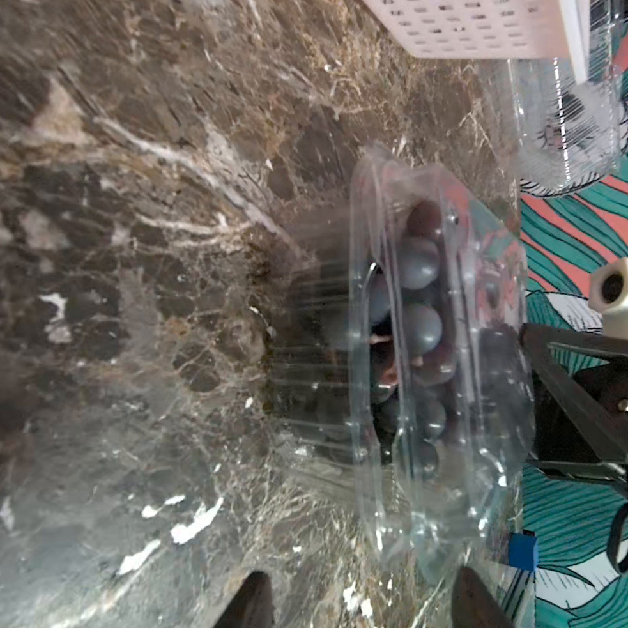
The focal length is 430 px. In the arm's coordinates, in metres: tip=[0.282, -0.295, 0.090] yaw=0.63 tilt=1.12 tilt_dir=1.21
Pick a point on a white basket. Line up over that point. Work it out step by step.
White basket: at (451, 16)
Where the gripper would land: (149, 528)
Error right in the picture ≈ 0.126 m
Error up in the picture ≈ 0.217 m
Picture right, in the arm's axes = (cos(yaw), sin(yaw)) = (cos(0.63), sin(0.63)) = (0.808, 0.589)
Picture up, in the arm's axes = (-sin(yaw), cos(yaw)) = (-0.589, 0.808)
Move = error right · picture right + error up · picture up = 0.126 · (0.808, 0.589) + 0.217 · (-0.589, 0.808) = (-0.026, 0.250) m
Goal = tip + move = (0.282, -0.295) + (-0.026, 0.250) = (0.256, -0.045) m
Length of the move = √((-0.026)² + 0.250²) = 0.251 m
Lined up already (within 0.02 m)? 0.251 ≥ 0.02, so no
